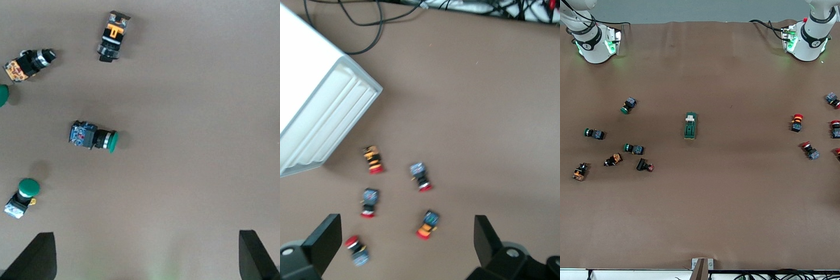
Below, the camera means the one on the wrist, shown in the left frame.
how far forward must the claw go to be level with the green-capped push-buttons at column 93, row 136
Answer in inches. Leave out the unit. 14.5
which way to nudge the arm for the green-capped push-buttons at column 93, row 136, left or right left
